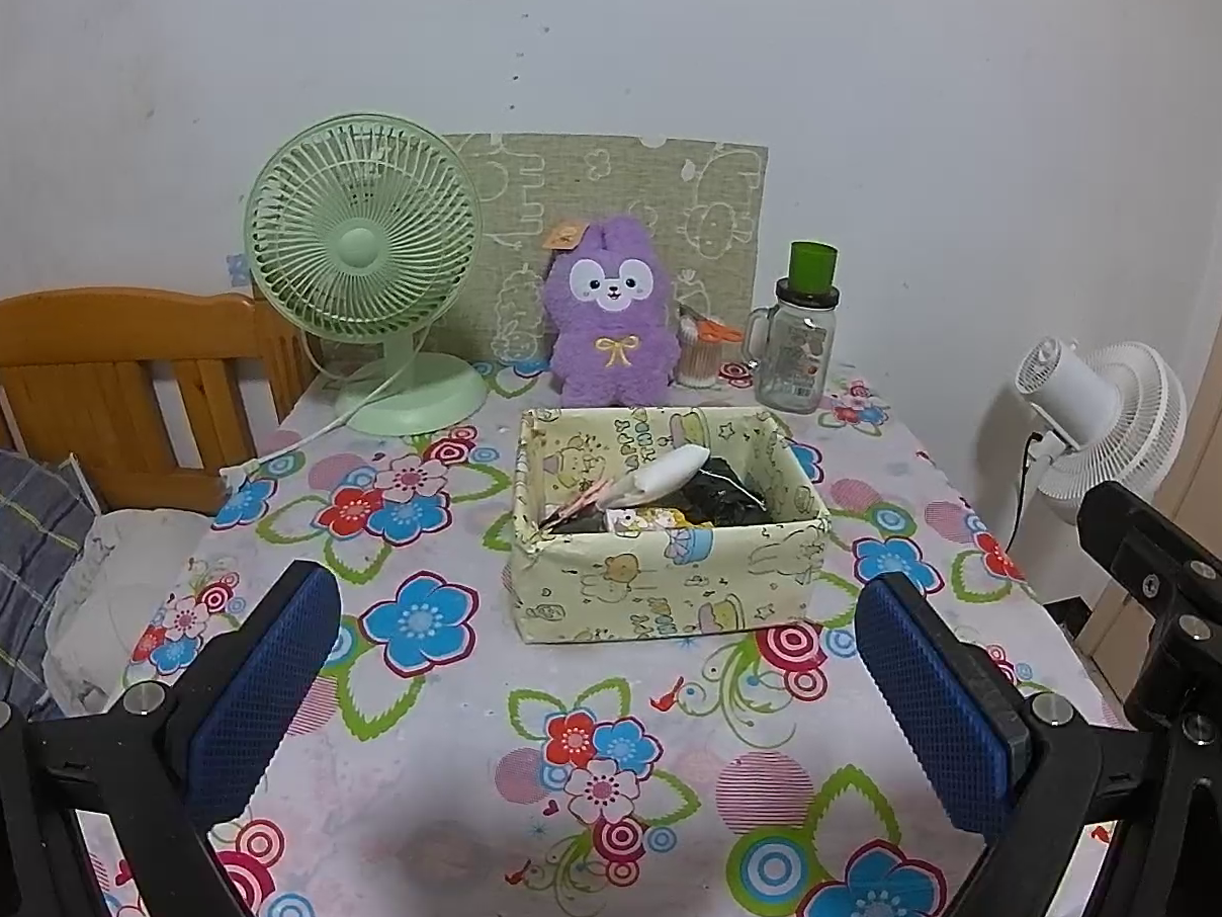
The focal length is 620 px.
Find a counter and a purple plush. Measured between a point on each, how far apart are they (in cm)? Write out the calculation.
Counter: pixel (426, 775), depth ~ 29.8 cm
Purple plush: pixel (610, 315), depth ~ 66.1 cm
Offset across the image ~ 32.1 cm
Depth offset = 66.1 - 29.8 = 36.3 cm
Distance = sqrt(offset across the image**2 + depth offset**2) = sqrt(32.1**2 + 36.3**2) = 48.5 cm
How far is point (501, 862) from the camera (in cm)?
25.3
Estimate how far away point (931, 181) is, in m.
0.71
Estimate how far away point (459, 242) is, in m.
0.54
